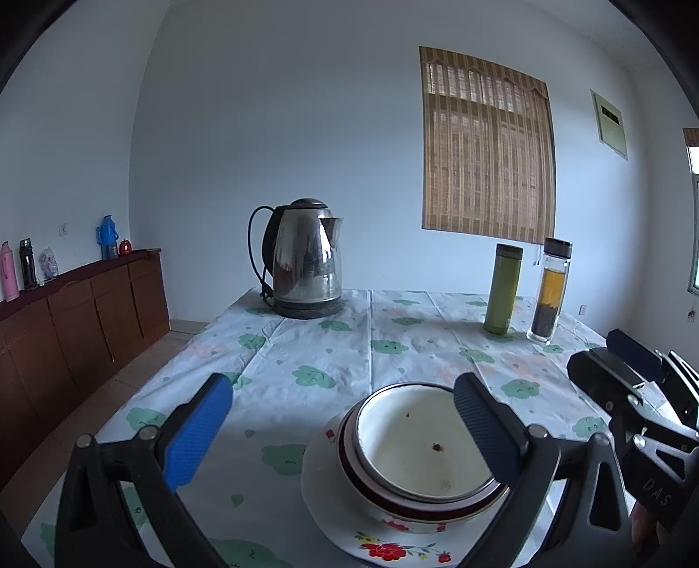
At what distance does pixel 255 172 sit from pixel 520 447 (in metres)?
2.00

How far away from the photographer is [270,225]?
0.62m

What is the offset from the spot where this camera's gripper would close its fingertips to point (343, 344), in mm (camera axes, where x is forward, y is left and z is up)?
(326, -3, -44)

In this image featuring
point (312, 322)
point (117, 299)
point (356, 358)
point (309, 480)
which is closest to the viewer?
point (309, 480)

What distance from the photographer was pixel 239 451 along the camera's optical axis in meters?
0.22

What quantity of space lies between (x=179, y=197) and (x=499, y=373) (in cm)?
233.0

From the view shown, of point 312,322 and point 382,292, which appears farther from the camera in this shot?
point 382,292

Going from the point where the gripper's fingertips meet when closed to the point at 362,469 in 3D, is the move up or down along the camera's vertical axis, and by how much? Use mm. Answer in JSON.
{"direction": "down", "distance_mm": 61}

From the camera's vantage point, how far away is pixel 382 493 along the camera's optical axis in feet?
0.37

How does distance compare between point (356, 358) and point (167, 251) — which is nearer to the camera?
point (356, 358)

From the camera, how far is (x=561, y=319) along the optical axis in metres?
0.57

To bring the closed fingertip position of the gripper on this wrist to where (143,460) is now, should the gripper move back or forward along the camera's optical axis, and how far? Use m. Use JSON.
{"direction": "back", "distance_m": 0.085}

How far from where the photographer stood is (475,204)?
1681 mm

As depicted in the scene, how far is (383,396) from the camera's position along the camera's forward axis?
0.18m

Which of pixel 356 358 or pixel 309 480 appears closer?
pixel 309 480

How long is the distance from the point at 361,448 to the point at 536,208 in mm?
2257

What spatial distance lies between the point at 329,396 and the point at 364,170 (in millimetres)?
1655

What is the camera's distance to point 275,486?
190mm

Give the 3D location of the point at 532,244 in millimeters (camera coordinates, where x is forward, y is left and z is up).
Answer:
(1685, -1508, 432)

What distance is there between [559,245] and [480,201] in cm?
153.9

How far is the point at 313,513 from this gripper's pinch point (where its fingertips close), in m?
0.11

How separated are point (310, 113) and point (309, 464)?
6.447 ft

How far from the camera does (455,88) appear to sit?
140.7cm

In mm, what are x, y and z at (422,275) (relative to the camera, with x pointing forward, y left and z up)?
(1845, -578, 163)

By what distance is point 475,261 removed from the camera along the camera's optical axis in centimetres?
178.4

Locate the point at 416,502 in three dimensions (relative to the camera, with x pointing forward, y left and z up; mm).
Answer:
(105, -39, -106)

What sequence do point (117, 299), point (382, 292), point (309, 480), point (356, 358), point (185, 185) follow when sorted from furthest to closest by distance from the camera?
point (185, 185)
point (117, 299)
point (382, 292)
point (356, 358)
point (309, 480)
